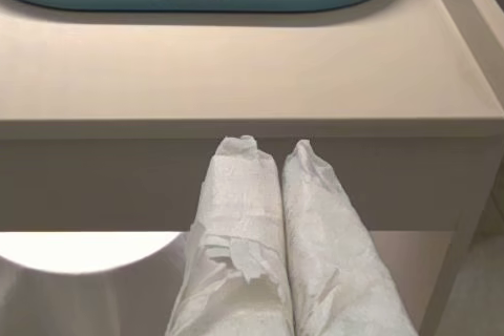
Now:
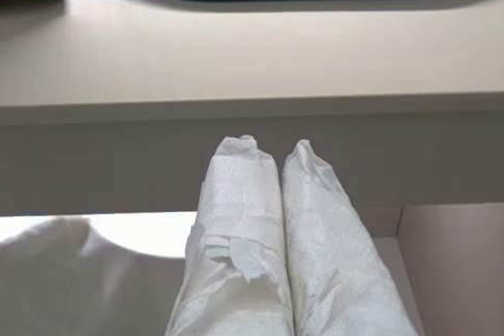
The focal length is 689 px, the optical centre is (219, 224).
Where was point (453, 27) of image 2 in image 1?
[323, 47]
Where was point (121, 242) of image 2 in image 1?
[8, 255]
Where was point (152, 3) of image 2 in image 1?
[17, 12]
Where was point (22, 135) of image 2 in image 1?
out of view
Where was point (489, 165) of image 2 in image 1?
[355, 193]
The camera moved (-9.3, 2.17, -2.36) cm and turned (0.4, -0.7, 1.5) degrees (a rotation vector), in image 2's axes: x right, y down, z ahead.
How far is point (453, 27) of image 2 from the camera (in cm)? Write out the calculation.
In image 1: (323, 47)
Lens distortion: small
Corrected for the turn = (323, 47) rotated by (-0.4, 0.7, -1.5) degrees = (327, 49)
Parallax in x = 327 - 453 = -126 px
Pixels from centre = 327 - 219 = 108 px
Depth = (focal length * move right - pixels from centre * move ahead) / parallax = (689 * (-9.3) - 108 * (-2.36)) / (-126) = (-6407.7 - (-254.88)) / (-126) = -6152.82 / (-126) = 48.8 cm
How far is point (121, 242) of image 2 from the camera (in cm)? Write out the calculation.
In image 1: (8, 255)
Lens distortion: small
Corrected for the turn = (8, 255) rotated by (-0.4, 0.7, -1.5) degrees = (18, 265)
Parallax in x = 18 - 121 = -103 px
Pixels from centre = 18 - 219 = -201 px
Depth = (focal length * move right - pixels from centre * move ahead) / parallax = (689 * (-9.3) - (-201) * (-2.36)) / (-103) = (-6407.7 - 474.36) / (-103) = -6882.06 / (-103) = 66.8 cm
